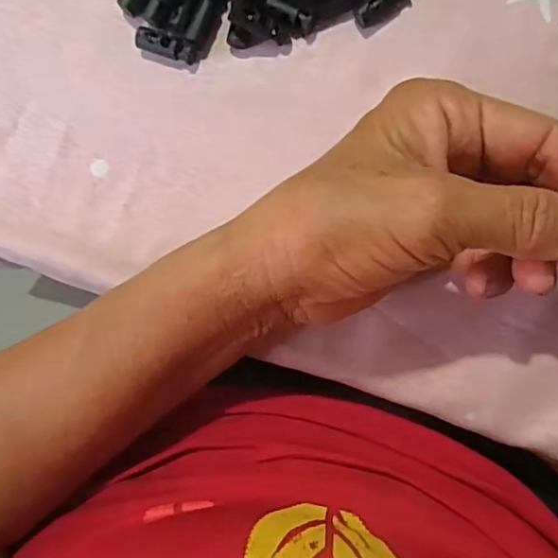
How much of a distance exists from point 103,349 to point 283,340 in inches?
2.92

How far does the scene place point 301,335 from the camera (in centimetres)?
23.8

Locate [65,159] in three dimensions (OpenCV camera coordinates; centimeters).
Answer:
(-9.2, -5.1, 25.4)

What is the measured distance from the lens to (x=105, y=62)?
0.250 meters

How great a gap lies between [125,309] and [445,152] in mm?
125

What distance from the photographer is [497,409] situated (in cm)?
22.9

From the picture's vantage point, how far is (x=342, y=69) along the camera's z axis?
24.0 cm

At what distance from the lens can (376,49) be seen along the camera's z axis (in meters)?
0.238

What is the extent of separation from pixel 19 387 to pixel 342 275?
5.17 inches

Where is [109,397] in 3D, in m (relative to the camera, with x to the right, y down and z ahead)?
(-0.062, 0.045, 0.208)

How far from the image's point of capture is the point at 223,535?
191 millimetres

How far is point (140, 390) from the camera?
21.1 cm

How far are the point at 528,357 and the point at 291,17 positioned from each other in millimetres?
174

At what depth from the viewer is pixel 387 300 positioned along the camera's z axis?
23.3 cm

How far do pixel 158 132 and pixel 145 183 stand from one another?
0.023m

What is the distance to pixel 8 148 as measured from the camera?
0.836 ft

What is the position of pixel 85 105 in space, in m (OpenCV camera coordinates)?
(-0.083, -0.074, 0.252)

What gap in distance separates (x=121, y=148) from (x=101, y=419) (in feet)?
0.384
